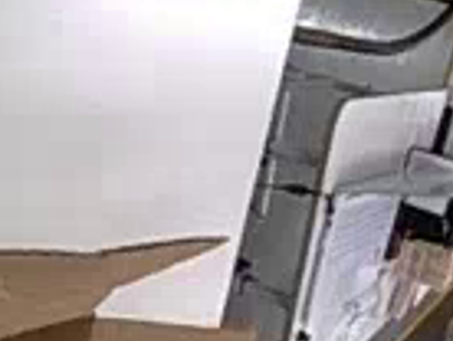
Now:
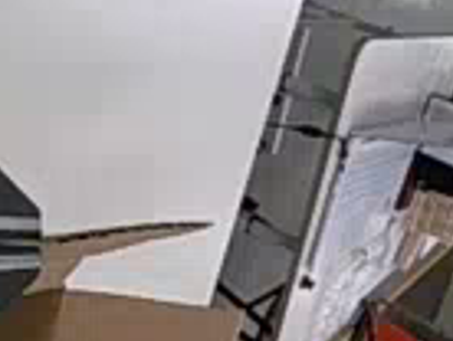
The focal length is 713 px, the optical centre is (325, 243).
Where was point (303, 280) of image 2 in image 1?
[299, 335]
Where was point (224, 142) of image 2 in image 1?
[219, 203]
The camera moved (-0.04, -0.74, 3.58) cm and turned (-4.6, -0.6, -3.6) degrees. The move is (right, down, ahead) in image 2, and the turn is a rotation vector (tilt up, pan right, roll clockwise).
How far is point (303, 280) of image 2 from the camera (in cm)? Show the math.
Same point in image 1: (299, 335)
Lens distortion: small
With the camera's turn undone = (299, 335) rotated by (4.6, 0.6, 3.6) degrees = (303, 276)
Shift in y = 276 - 280 = -4 px, too small to triangulate
Estimated depth ≈ 116.1 cm
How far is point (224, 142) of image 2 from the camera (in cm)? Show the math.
Same point in image 1: (219, 203)
Lens distortion: small
With the camera's turn undone = (219, 203) rotated by (4.6, 0.6, 3.6) degrees = (230, 139)
Shift in x = 230 - 224 = 6 px, too small to triangulate
Estimated depth ≈ 52.3 cm
